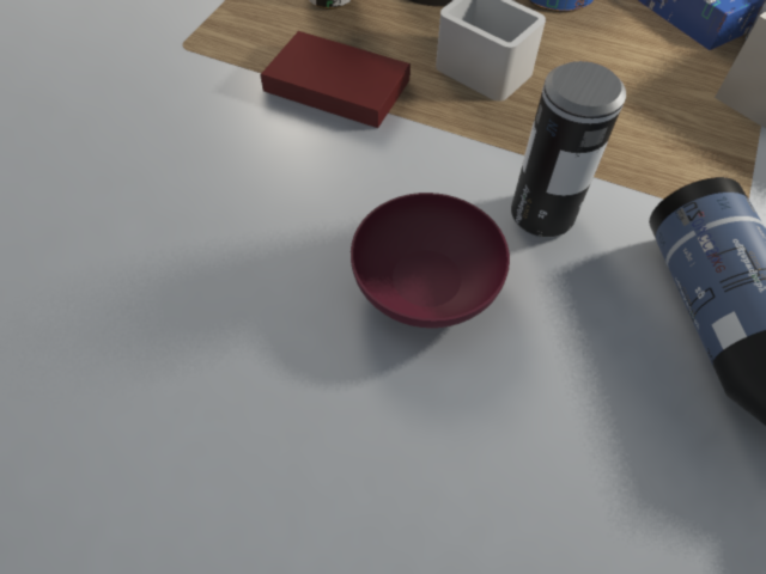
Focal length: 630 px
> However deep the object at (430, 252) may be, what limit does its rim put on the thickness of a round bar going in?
11.2 cm
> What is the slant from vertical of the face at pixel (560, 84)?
89 deg
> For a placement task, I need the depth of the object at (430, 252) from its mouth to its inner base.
3.3 cm
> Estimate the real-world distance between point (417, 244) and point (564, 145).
13.6 cm
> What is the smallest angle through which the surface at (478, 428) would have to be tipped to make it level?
0 deg
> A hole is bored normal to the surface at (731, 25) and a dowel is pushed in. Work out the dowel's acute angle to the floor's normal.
90 deg
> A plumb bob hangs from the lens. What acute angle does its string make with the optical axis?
34 deg
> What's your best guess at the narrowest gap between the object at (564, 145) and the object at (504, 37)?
11.6 cm
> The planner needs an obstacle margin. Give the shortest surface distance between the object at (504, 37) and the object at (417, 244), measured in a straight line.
16.2 cm
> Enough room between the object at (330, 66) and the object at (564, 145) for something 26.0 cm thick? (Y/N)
N
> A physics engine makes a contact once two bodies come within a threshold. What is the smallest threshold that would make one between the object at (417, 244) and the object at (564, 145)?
3.4 cm
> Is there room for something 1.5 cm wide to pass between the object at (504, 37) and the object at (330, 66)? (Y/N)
Y
